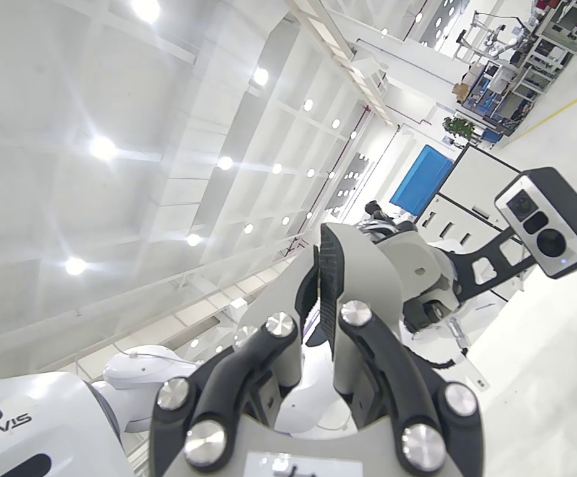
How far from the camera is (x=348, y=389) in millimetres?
96

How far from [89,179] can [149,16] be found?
5.858 feet

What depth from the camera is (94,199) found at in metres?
3.52

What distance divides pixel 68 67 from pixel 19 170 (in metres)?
1.06

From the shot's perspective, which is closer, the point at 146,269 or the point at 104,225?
the point at 104,225

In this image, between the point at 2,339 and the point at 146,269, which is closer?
the point at 2,339

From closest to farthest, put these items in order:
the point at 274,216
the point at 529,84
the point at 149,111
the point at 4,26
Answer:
1. the point at 4,26
2. the point at 149,111
3. the point at 529,84
4. the point at 274,216

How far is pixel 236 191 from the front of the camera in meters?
5.14

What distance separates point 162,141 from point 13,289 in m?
2.45

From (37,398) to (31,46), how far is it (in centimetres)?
315.9

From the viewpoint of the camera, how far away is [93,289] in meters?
4.14

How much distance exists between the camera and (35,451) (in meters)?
0.30

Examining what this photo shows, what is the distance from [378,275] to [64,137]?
3.65m

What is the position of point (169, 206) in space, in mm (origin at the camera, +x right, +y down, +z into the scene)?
(-1628, -460, 4190)

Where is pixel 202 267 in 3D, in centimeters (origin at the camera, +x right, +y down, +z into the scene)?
(-156.4, 52.4, 559.2)

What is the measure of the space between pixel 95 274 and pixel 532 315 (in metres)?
4.70

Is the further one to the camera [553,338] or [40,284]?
[40,284]

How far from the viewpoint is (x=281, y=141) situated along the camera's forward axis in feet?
17.64

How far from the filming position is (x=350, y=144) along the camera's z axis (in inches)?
274.64

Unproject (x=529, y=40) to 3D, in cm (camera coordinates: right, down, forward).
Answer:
(389.3, -320.1, 434.5)

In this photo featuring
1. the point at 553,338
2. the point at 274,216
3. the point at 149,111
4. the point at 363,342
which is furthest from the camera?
the point at 274,216

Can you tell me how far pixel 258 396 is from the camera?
81mm

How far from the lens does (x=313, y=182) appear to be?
687.8 cm
